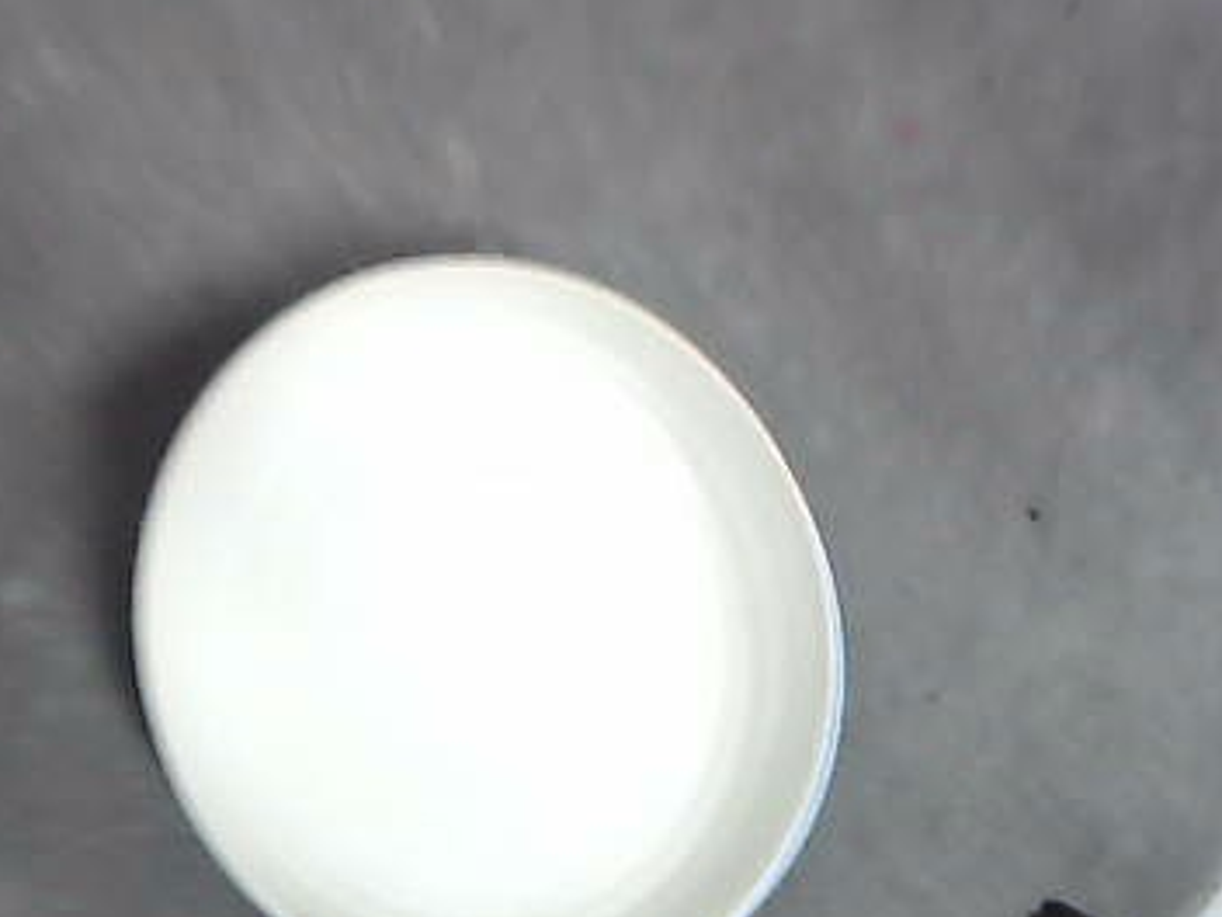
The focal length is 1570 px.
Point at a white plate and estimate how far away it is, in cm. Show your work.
Pixel: (494, 644)
Opposite edges: (177, 791), (792, 484)
Size in pixels = √((792 - 177)² + (791 - 484)²) = 687 px
Physical size ≈ 19.7 cm
Distance = focal length × physical size / size in pixels = 1570 × 19.7 / 687 = 45.0 cm
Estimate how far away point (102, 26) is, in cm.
45.5
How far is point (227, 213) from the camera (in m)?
0.46
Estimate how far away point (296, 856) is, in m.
0.41
